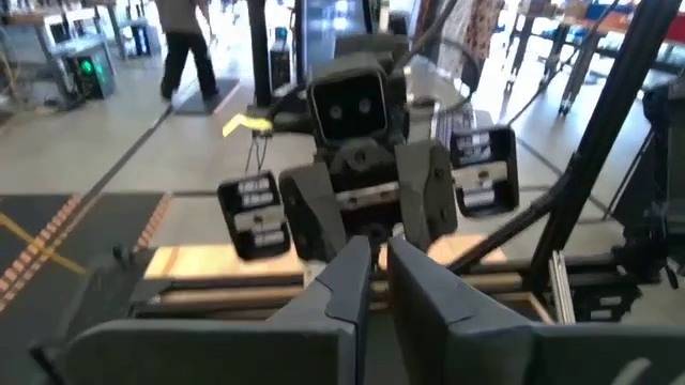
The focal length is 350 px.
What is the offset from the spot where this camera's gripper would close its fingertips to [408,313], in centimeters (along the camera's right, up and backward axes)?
(0.5, -0.9, 2.8)

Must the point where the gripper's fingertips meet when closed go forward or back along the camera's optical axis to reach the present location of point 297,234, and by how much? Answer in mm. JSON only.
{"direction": "forward", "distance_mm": 108}

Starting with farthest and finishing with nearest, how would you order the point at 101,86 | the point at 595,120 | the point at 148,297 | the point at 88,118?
the point at 101,86 > the point at 88,118 > the point at 148,297 > the point at 595,120

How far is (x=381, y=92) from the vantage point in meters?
0.217

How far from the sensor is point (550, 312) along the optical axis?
63.1 cm

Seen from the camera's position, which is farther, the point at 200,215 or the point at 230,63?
the point at 230,63

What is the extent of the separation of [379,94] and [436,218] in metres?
0.084

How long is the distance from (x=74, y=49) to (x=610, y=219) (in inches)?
201.95

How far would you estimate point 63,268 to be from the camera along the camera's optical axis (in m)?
1.746

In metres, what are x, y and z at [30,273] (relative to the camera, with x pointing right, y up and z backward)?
(-1.571, -0.385, -1.713)

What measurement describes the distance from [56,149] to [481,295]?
3.717m

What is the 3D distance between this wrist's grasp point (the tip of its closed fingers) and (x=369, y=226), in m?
0.117

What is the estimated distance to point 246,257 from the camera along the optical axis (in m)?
0.230

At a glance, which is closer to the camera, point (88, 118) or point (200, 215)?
point (200, 215)

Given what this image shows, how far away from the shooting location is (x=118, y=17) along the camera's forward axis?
456.4 cm

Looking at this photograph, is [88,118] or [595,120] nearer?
[595,120]

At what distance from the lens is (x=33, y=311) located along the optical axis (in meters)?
1.530

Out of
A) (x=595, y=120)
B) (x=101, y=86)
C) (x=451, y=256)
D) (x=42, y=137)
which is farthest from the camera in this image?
(x=101, y=86)

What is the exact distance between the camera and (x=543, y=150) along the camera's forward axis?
3169 millimetres

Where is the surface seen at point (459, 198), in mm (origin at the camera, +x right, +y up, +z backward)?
(74, -1, -225)

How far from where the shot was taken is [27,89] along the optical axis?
354.6 cm

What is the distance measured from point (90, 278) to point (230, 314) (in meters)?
0.680

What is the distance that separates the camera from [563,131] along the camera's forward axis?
11.670ft

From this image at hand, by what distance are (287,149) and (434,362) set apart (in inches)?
121.50

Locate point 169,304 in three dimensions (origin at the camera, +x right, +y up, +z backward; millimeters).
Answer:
(-302, -186, -592)

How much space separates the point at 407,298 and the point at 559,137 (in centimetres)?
399.5

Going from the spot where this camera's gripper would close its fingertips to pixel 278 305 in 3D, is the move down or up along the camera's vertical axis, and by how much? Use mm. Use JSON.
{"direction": "down", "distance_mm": 174}
